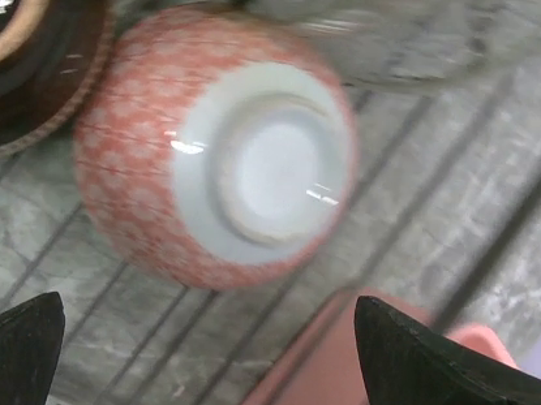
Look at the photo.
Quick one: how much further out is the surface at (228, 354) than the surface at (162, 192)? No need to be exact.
11 centimetres.
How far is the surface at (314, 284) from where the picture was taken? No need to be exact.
29 centimetres.
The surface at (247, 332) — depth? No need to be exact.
28 centimetres.
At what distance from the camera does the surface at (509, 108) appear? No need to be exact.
35 centimetres.
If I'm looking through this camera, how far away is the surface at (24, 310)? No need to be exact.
12 centimetres.
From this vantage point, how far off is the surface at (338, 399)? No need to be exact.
24 centimetres.
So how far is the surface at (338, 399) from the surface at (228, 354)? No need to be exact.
7 centimetres.
